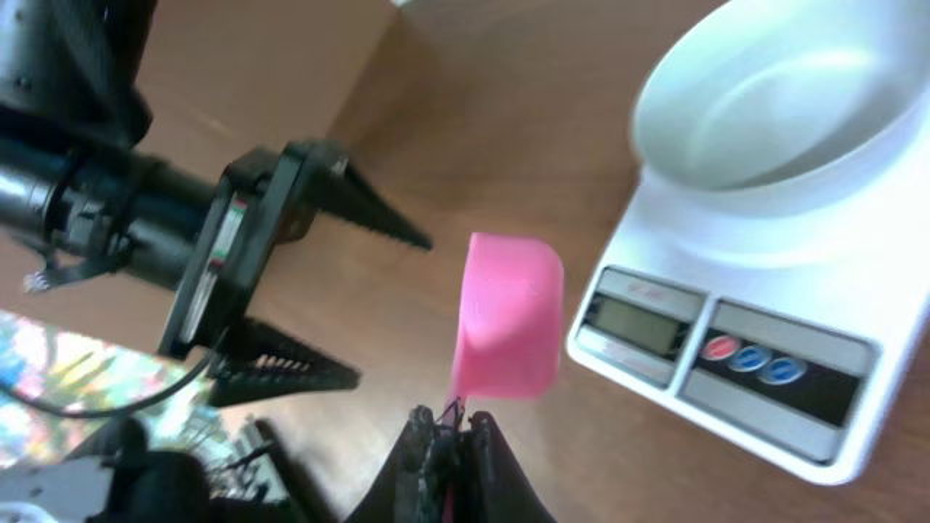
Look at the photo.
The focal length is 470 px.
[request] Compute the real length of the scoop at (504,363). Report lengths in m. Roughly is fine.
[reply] The physical length of the scoop at (504,363) comes to roughly 0.04 m.
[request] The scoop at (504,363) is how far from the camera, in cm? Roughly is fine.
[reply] From the lens, the scoop at (504,363) is about 11 cm away.
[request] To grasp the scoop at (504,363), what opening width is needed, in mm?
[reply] From the image, the width of the scoop at (504,363) is estimated at 24 mm.
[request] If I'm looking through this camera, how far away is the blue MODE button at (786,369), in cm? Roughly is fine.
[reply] The blue MODE button at (786,369) sits 21 cm from the camera.
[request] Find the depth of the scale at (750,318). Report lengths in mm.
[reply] The scale at (750,318) is at a depth of 229 mm.
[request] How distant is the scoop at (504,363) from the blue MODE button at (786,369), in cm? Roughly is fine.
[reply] A straight line from the blue MODE button at (786,369) to the scoop at (504,363) would be 17 cm long.
